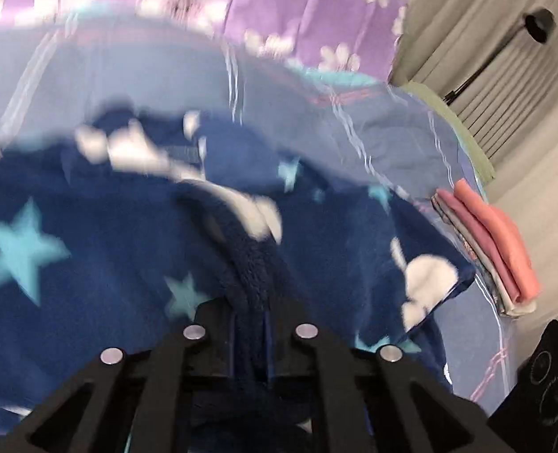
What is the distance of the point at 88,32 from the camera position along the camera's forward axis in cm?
28.1

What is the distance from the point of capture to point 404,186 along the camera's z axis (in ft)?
1.76

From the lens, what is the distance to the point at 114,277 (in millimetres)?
118

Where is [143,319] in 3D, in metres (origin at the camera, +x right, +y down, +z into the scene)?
(-0.063, 0.045, 0.114)

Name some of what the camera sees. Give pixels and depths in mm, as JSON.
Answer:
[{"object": "navy fleece garment", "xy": [86, 241], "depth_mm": 120}, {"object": "blue bedsheet", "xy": [148, 76], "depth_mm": 303}]

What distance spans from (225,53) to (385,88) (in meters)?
0.53

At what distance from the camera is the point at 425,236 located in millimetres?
240

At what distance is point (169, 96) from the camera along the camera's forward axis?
31.2cm

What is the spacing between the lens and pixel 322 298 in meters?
0.17

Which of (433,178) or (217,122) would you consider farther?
(433,178)

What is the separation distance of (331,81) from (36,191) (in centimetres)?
71.9

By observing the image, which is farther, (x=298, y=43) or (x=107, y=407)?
(x=298, y=43)

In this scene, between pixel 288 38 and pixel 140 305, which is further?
pixel 288 38

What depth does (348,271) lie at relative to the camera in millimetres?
187

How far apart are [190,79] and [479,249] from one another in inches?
22.18

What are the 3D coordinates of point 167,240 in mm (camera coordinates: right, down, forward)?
(-56, 7, 131)

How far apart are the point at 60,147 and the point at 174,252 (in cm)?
12.6

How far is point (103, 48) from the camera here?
11.03 inches
